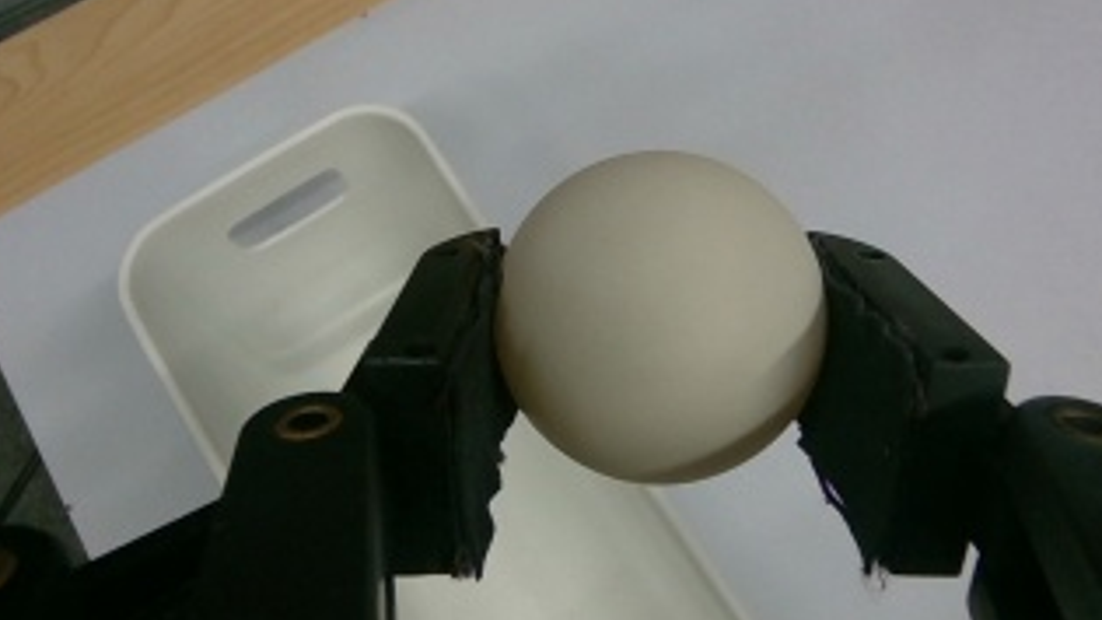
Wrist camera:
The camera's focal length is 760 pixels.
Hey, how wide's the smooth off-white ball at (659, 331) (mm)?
39 mm
